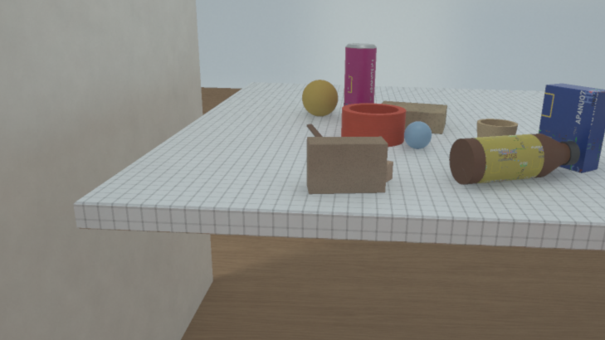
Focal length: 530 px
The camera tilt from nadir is 73 deg.
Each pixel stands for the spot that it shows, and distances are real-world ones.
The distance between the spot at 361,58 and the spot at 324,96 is 10.3 centimetres.
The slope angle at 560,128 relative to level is 90 deg.
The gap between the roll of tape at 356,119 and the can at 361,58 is 5.1 centimetres.
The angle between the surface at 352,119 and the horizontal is 90 deg.
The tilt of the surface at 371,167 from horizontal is 90 deg.
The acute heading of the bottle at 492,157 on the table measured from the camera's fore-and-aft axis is 74 deg.
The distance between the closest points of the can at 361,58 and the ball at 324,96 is 2.5 centimetres.
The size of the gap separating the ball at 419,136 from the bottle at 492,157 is 11.3 centimetres.
